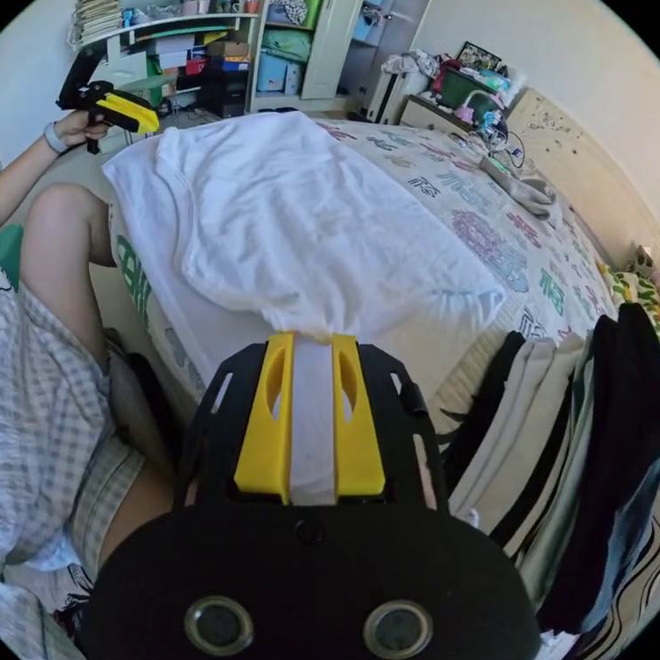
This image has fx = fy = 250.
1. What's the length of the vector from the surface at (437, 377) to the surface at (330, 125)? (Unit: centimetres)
70.1
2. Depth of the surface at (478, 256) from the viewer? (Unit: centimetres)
39.7
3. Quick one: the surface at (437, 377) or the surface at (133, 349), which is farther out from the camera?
surface at (133, 349)
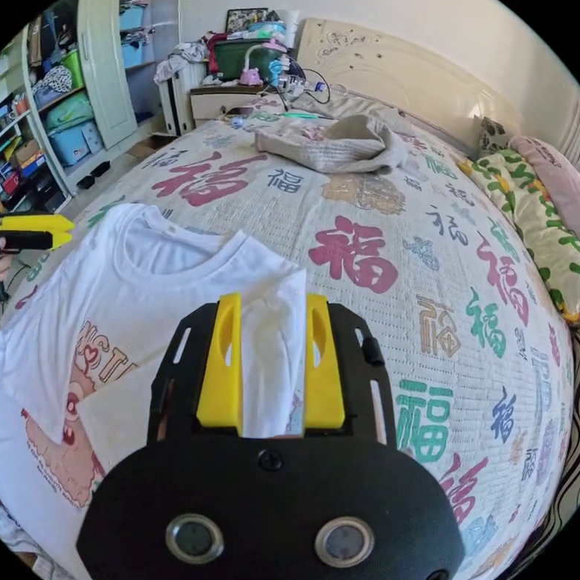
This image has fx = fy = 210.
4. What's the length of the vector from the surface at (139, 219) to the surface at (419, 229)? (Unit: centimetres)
54.7
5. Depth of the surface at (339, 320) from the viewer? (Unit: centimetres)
9.6
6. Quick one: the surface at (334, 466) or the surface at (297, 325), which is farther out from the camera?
surface at (297, 325)
